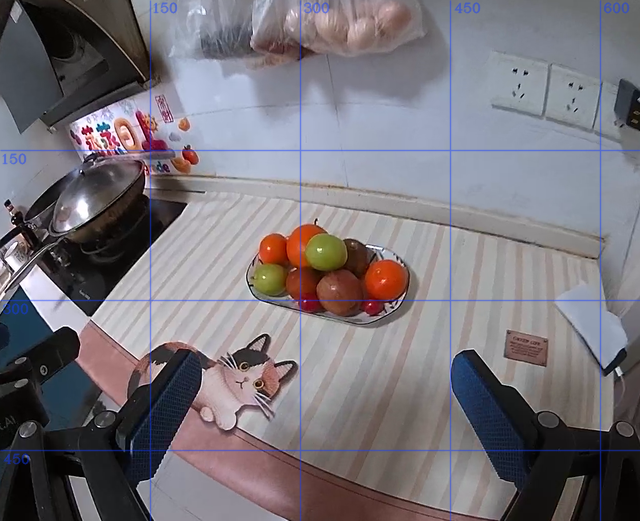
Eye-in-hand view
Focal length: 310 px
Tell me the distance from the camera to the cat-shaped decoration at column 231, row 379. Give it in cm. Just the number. 44.1
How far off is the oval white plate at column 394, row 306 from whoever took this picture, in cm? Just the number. 45.9
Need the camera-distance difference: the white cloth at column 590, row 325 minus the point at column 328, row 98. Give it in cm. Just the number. -15.3
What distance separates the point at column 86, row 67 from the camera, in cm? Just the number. 53.7
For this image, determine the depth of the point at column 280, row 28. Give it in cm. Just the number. 34.9
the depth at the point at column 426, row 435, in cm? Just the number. 33.9
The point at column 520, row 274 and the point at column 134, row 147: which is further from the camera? point at column 134, row 147
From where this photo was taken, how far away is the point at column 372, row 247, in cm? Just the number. 54.4
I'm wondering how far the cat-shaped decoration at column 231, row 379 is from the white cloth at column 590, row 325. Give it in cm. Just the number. 57.8
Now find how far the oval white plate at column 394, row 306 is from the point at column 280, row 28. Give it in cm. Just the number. 43.7
